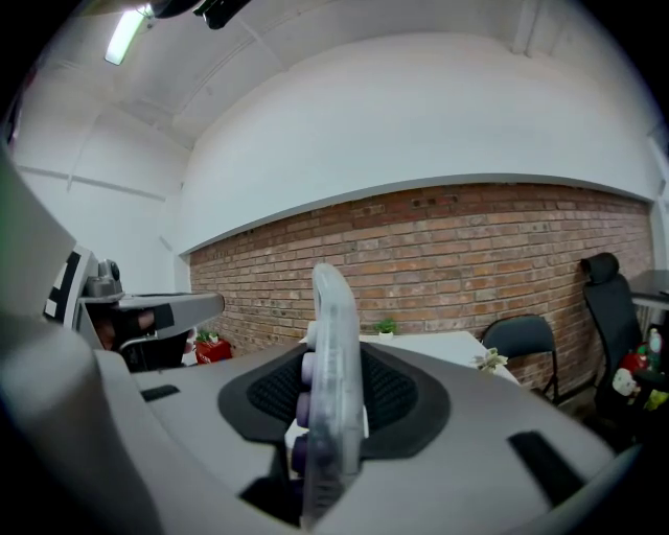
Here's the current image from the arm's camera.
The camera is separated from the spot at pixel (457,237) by 59.9 cm.
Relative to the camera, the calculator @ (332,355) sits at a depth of 8.4 cm.
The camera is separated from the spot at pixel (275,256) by 97.1 cm.
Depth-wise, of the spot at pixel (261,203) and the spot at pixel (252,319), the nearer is the spot at pixel (261,203).
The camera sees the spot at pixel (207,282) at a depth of 132.1 cm.
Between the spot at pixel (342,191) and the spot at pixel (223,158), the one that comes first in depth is the spot at pixel (342,191).
